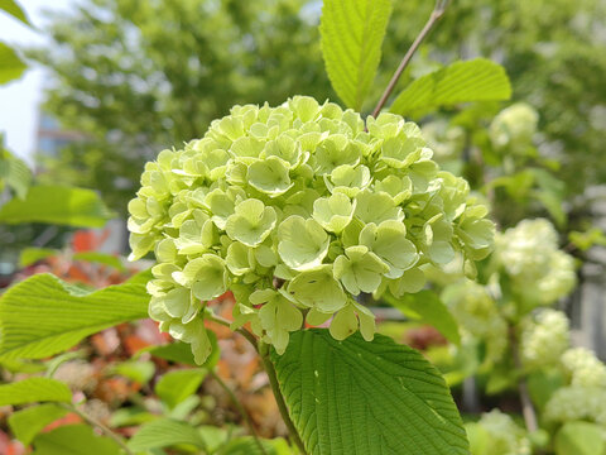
**Tell me the width of the pale green petal near (x=317, y=290) in the real world. (Unit: mm) Tell me briefly.**
Width-wise, the pale green petal near (x=317, y=290) comes in at 15 mm.

**How far into the scene is the green flower ball near (x=298, y=220), counting from the camera? (Unit: mm) Tell me briefly.**
The z-distance from the camera to the green flower ball near (x=298, y=220) is 193 mm.

**I need the width of the twig near (x=523, y=388). (Unit: mm) Tell me briefly.**
For the twig near (x=523, y=388), the width is 6 mm.

**Sanity check: how long is the green flower ball near (x=298, y=220) really? (Unit: mm) Tell me briefly.**
End to end, the green flower ball near (x=298, y=220) spans about 99 mm.

**From the green leaf near (x=453, y=87), how far is the pale green petal near (x=317, y=290)? (Unit: mm) Tell me briefly.**
The green leaf near (x=453, y=87) and the pale green petal near (x=317, y=290) are 118 mm apart.

